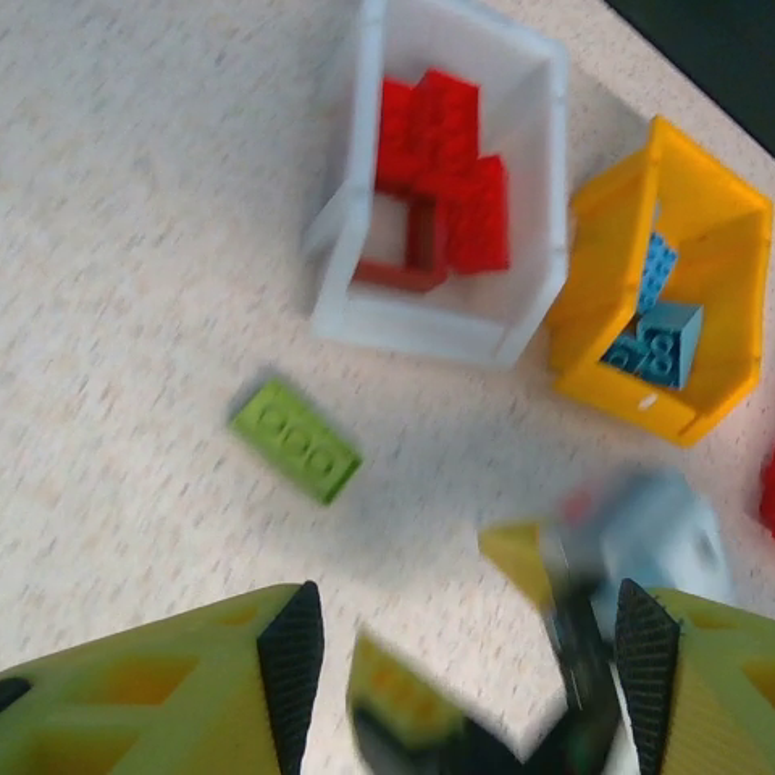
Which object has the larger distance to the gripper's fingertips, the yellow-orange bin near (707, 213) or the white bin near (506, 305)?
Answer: yellow-orange bin
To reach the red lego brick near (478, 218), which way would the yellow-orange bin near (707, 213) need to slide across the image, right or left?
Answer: left
